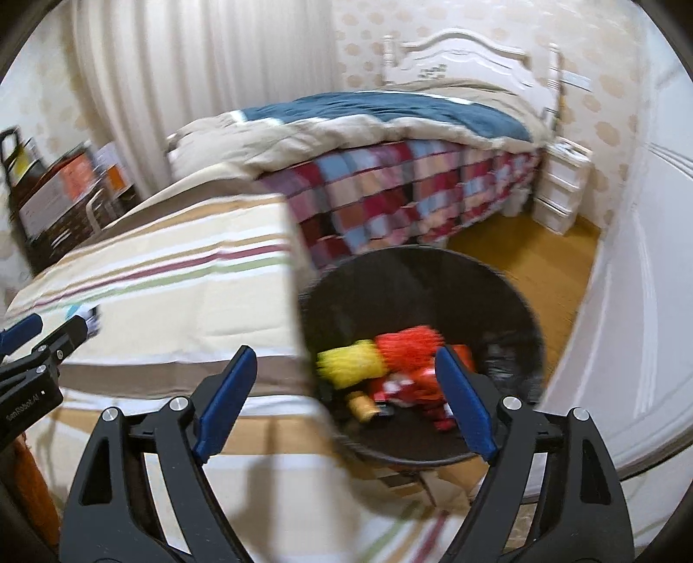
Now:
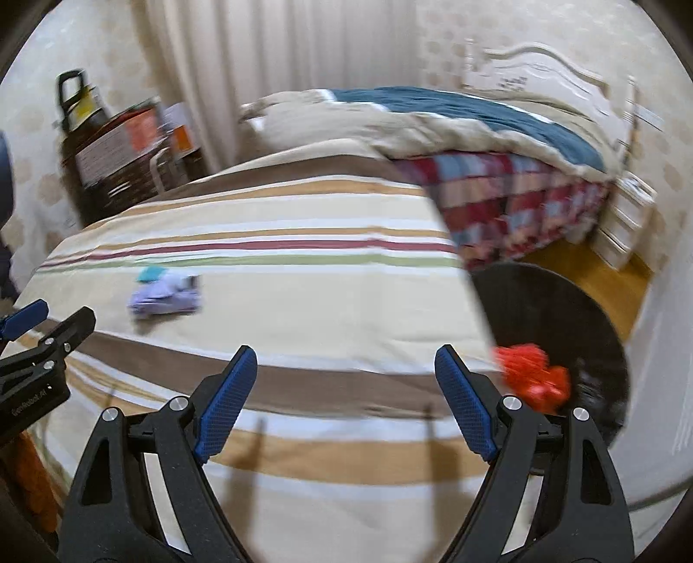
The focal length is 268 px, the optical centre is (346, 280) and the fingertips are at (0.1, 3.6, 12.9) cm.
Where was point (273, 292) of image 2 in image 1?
[141, 310]
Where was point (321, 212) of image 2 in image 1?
[187, 237]
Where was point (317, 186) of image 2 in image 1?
[191, 214]
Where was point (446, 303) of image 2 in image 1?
[258, 299]
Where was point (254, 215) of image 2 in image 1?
[143, 249]
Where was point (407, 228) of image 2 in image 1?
[249, 236]
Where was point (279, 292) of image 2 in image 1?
[144, 309]
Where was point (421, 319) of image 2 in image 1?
[231, 315]
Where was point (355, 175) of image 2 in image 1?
[221, 196]
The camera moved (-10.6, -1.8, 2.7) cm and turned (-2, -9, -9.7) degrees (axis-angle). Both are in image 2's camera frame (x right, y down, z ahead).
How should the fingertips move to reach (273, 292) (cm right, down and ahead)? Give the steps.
Same point in image 1: (141, 310)
Lens distortion: too large to triangulate
Estimated depth: about 19.3 cm
Right of the camera: about -5.4 cm
Down from the camera: about 1.0 cm
Offset = (right, down, depth) - fingertips = (-5.4, 1.0, 19.3) - (0.1, 3.6, 12.9) = (-5.5, -2.6, 6.4) cm
If I closed now, would that point be between the fingertips? no
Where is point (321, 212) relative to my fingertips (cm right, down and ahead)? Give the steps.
Same point in image 1: (187, 237)
Lens distortion: too large to triangulate
Estimated depth: about 27.1 cm
Right of the camera = (x - centre x) * depth / focal length = (321 - 346) * 27.1 / 268 = -2.5 cm
Down from the camera = (y - centre y) * depth / focal length = (212 - 280) * 27.1 / 268 = -6.9 cm
Offset = (right, down, depth) - fingertips = (-2.5, -6.9, 27.1) - (0.1, 3.6, 12.9) = (-2.6, -10.5, 14.2) cm
If I closed now, would that point be between the fingertips? no
